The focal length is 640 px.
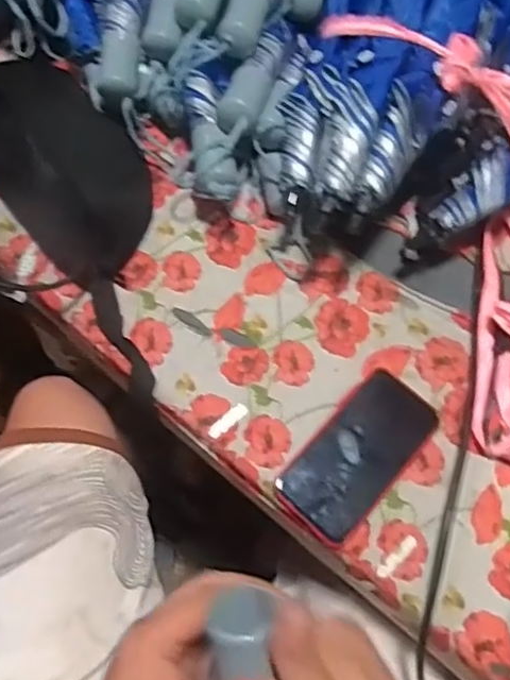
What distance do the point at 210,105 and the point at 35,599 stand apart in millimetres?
432

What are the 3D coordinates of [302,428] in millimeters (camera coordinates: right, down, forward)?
(39, 74, 553)

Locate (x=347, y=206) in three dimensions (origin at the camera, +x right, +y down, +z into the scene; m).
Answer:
(0.073, -0.107, 0.511)

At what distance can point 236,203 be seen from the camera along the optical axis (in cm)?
61.6

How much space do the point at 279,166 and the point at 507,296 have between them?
0.238 metres

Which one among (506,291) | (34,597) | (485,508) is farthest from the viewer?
(506,291)

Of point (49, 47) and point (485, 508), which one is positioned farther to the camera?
point (49, 47)

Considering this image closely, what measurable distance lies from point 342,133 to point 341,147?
0.012 m

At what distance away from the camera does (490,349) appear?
0.586 meters

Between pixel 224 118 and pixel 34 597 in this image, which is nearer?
pixel 34 597

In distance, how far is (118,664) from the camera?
34.2 cm

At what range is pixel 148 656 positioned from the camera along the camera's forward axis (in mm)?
341

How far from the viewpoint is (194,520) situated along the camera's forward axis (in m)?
1.102

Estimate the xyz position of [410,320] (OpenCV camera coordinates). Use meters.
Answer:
(0.141, -0.019, 0.598)

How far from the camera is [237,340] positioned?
1.890 ft

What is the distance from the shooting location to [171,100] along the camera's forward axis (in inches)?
23.73

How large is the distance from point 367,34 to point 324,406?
0.326 m

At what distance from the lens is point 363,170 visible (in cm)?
51.2

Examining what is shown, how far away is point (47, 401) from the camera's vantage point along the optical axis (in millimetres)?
578

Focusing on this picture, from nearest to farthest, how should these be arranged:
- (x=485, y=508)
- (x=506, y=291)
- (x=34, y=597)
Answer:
(x=34, y=597), (x=485, y=508), (x=506, y=291)

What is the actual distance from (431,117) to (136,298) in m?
0.294

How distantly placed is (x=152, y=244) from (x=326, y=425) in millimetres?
228
